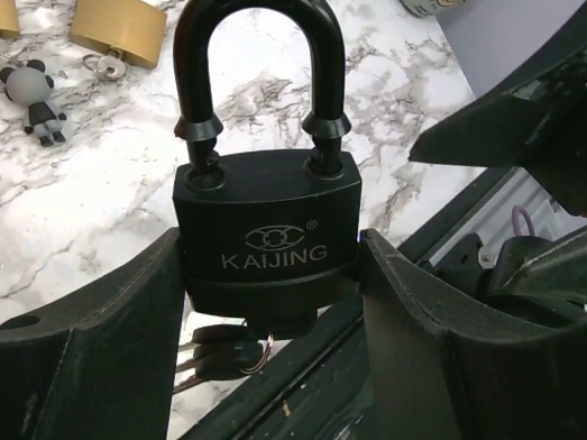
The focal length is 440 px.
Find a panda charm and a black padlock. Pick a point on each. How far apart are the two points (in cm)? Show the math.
Panda charm: pixel (28, 85), depth ≈ 29.2 cm
Black padlock: pixel (267, 218), depth ≈ 11.9 cm
Difference across the image ≈ 18.7 cm
Depth difference = 29.2 − 11.9 = 17.3 cm
Total distance = √(difference across the image² + depth difference²) = √(18.7² + 17.3²) = 25.5 cm
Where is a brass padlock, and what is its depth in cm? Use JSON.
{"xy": [116, 24], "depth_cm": 34.0}
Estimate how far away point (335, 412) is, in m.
0.385
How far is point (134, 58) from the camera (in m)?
0.351
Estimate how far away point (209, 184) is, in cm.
12.2
